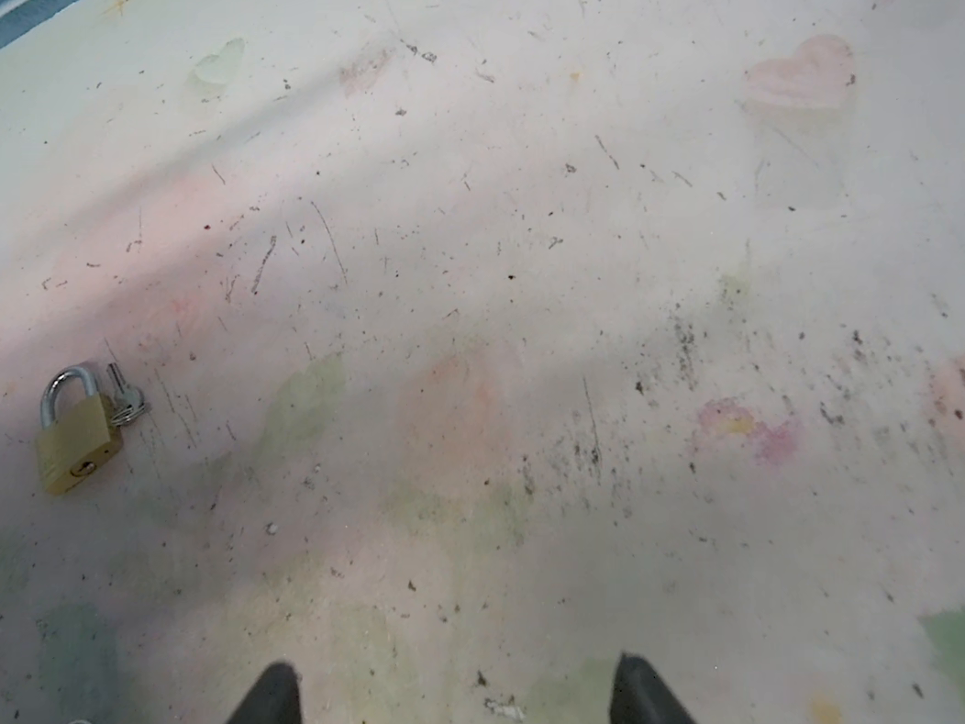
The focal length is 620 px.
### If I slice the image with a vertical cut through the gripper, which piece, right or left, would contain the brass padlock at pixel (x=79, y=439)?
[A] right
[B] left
B

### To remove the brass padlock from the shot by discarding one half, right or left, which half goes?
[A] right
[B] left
B

